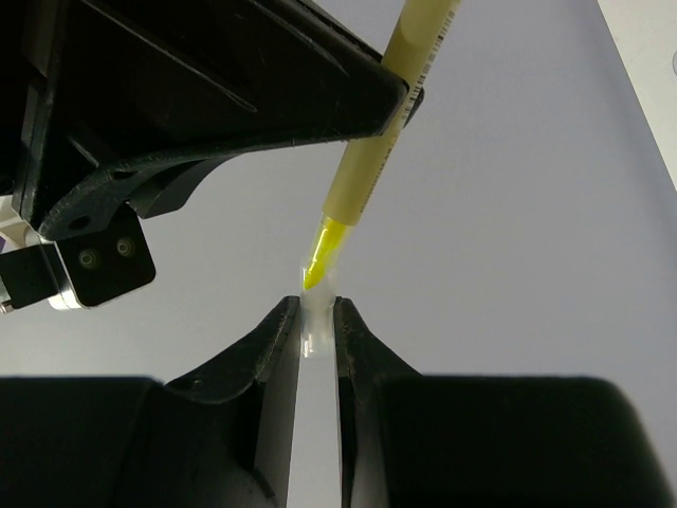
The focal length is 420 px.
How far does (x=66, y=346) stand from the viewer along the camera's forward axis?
63.8cm

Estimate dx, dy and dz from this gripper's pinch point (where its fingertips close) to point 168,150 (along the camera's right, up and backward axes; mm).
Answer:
(-40, 47, 36)

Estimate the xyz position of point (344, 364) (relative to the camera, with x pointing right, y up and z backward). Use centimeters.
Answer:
(0.2, -2.2, -8.7)

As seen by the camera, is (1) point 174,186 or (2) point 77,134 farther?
(1) point 174,186

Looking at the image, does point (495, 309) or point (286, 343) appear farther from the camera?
point (495, 309)

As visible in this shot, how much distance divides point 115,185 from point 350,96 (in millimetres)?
77

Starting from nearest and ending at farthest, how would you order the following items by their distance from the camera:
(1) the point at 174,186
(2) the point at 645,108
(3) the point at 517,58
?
(1) the point at 174,186 < (2) the point at 645,108 < (3) the point at 517,58

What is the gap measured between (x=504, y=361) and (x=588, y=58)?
0.435 metres

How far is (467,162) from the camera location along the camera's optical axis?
0.594 meters

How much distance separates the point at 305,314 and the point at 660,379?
598 millimetres

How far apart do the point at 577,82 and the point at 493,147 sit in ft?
0.461

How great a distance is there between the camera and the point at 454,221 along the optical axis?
1.956 feet

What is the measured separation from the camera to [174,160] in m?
0.114

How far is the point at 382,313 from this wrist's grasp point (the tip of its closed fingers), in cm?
47.5

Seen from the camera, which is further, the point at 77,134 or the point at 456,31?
the point at 456,31

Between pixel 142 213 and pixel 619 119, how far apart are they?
0.629 metres

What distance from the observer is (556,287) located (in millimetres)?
564

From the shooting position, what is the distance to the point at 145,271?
0.653 ft

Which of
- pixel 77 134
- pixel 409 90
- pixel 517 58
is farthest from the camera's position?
pixel 517 58

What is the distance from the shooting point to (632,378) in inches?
21.26

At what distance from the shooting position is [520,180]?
0.578 meters

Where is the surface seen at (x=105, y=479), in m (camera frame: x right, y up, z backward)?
(-0.017, -0.016, -0.030)

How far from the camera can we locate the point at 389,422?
0.109ft

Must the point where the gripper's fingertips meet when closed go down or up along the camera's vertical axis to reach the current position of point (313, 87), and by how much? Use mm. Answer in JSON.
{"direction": "up", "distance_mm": 57}

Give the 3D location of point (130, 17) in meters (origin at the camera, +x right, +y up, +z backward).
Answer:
(-0.050, 0.060, -0.101)

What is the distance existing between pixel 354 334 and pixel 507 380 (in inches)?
2.86

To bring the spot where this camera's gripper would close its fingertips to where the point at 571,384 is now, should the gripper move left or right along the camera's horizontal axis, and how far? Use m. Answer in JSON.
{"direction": "right", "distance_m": 0.025}
